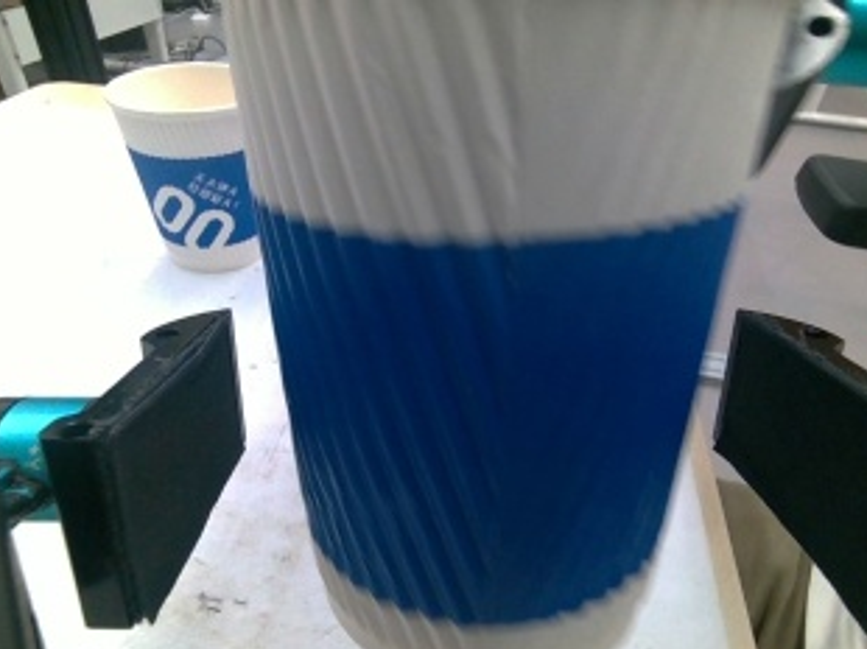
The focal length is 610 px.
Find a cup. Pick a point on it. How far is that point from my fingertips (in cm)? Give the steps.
Where the fingertips would meet: pixel (477, 375), depth ≈ 11.4 cm
Cup: pixel (197, 124), depth ≈ 27.4 cm
Forward = object depth - fingertip depth = 27.4 - 11.4 = 16.0 cm
Right of the fingertips ≈ -11.3 cm
Down from the fingertips ≈ -10.3 cm
Straight-line distance = √(forward² + right² + down²) = √(16.0² + (-11.3)² + (-10.3)²) = 22.1 cm
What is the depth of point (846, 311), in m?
1.487
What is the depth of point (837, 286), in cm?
157.3
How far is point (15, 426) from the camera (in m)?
0.075
